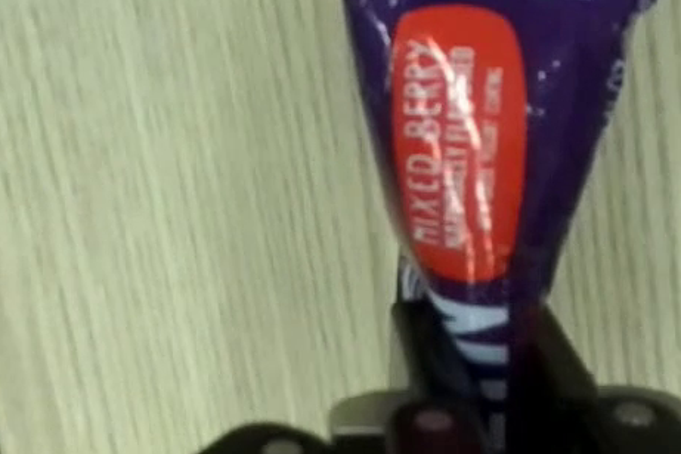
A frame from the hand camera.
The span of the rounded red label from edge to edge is 1.7 centimetres.
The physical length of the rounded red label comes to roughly 3.6 centimetres.
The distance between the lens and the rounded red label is 13.7 centimetres.
